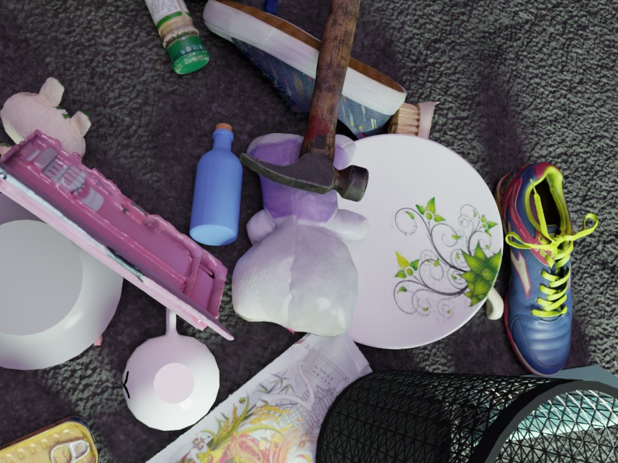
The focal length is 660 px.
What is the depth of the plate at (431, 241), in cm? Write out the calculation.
Edge pixels: (413, 136), (413, 348)
Physical size: about 23.1 cm
Apparent size = 348 - 136 = 212 px
Depth = focal length * physical size / apparent size = 660 * 23.1 / 212 = 71.9 cm
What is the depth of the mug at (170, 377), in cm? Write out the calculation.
Edge pixels: (201, 342), (140, 421)
Physical size: about 9.6 cm
Apparent size = sqrt((201 - 140)^2 + (421 - 342)^2) = 100 px
Depth = focal length * physical size / apparent size = 660 * 9.6 / 100 = 63.4 cm
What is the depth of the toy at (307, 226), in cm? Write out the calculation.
Edge pixels: (302, 136), (279, 324)
Physical size: about 19.2 cm
Apparent size = sqrt((302 - 279)^2 + (324 - 136)^2) = 189 px
Depth = focal length * physical size / apparent size = 660 * 19.2 / 189 = 67.0 cm
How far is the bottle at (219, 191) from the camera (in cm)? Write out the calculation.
Edge pixels: (226, 123), (213, 246)
Physical size: about 12.8 cm
Apparent size = sqrt((226 - 213)^2 + (246 - 123)^2) = 124 px
Depth = focal length * physical size / apparent size = 660 * 12.8 / 124 = 68.1 cm
